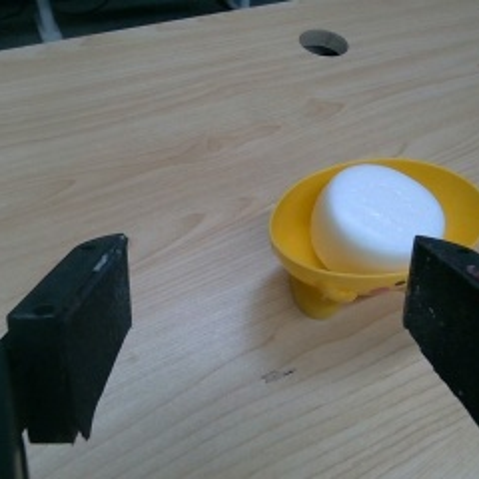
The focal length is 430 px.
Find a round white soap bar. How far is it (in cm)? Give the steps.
Pixel: (376, 208)
Opposite edges: (312, 218), (444, 218)
Span in the image = 444 - 312 = 132 px
Real span ~ 6.6 cm
Distance from the camera = focal length * real span / span in the image = 430 * 6.6 / 132 = 21.5 cm
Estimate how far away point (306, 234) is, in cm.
23.7
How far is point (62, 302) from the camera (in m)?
0.070
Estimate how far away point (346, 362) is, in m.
0.236
